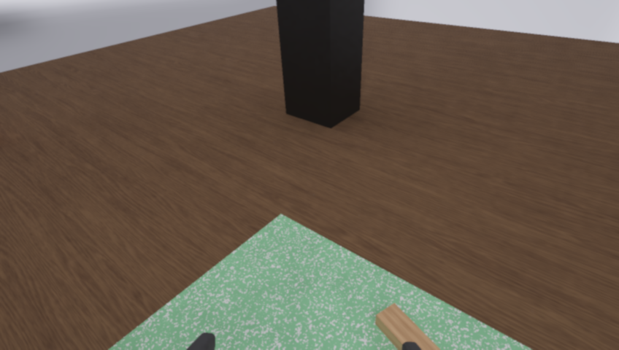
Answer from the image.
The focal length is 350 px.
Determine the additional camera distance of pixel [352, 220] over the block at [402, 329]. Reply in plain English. That's about 114 centimetres.
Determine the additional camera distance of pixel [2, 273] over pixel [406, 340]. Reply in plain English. That's about 99 centimetres.
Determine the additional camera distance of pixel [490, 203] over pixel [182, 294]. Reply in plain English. That's about 112 centimetres.
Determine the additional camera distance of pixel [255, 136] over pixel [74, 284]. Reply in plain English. That's about 86 centimetres.
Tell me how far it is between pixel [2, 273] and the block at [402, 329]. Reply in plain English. I get 161 centimetres.
